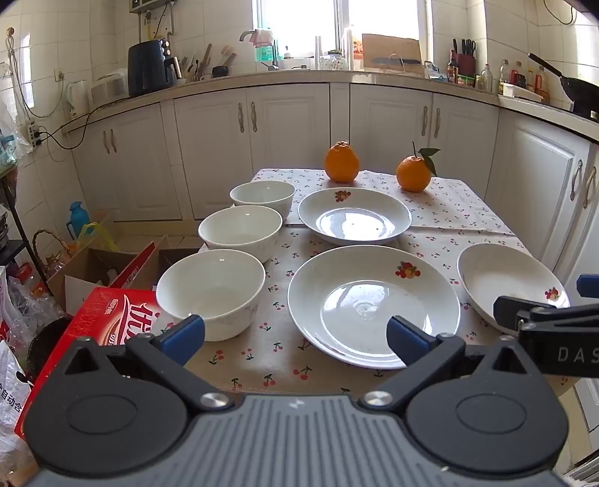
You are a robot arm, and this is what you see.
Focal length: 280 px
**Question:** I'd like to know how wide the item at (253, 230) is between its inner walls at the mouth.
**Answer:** About 11 centimetres

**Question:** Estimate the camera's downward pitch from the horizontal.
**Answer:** About 33°

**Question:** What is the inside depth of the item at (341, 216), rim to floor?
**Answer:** About 3 centimetres

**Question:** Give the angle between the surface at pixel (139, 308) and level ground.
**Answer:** About 2°

